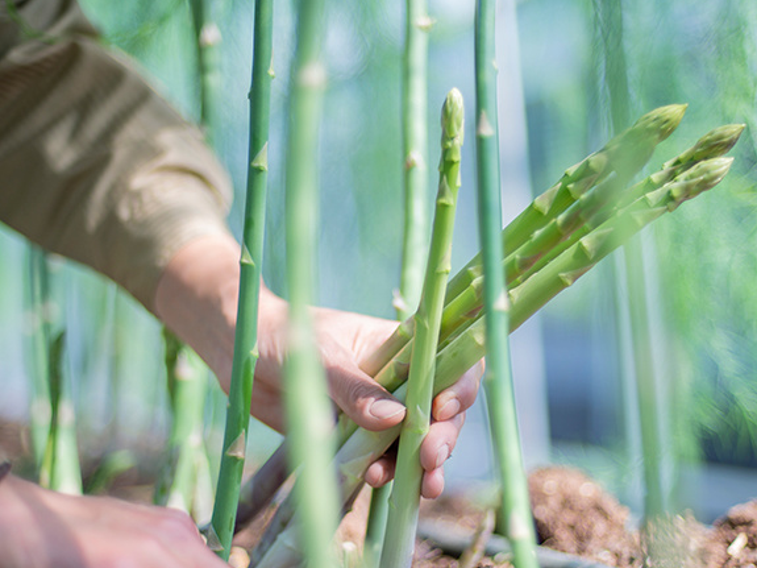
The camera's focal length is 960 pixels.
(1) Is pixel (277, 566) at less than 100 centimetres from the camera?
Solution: yes
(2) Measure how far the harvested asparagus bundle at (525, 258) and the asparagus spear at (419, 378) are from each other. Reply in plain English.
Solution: It's about 8.5 centimetres.
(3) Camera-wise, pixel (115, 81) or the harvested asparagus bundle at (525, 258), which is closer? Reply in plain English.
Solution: Should be the harvested asparagus bundle at (525, 258).
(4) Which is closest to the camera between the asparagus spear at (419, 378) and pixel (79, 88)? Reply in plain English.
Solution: The asparagus spear at (419, 378), I think.
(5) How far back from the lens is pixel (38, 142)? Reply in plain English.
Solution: 69.4 centimetres, roughly.
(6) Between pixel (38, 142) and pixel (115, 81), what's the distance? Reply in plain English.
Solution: Just about 7.2 centimetres.
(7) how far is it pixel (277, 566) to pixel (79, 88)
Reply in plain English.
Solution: I'd say 37.9 centimetres.
